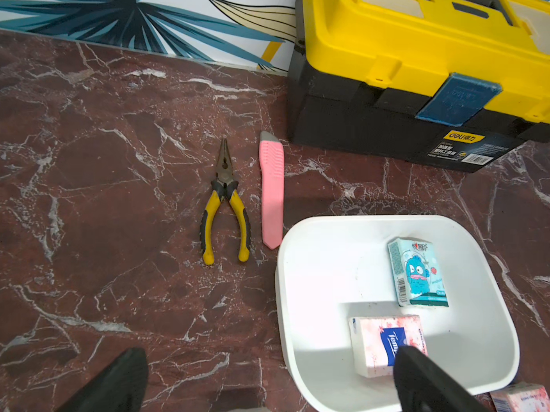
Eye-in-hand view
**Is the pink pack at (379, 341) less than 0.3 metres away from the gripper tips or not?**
yes

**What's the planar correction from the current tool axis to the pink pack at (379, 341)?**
right by 0.112 metres, then down by 0.146 metres

